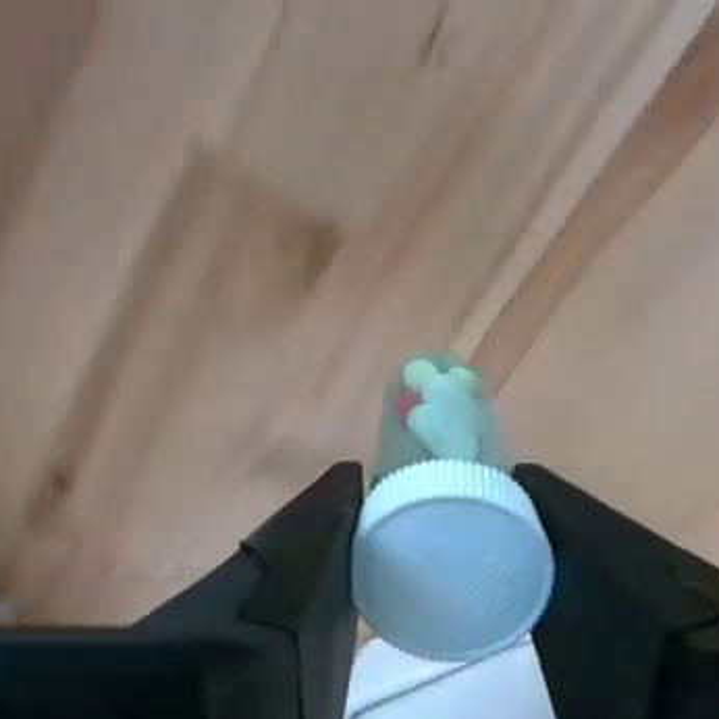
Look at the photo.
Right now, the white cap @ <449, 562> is 2.9 centimetres from the gripper tips.
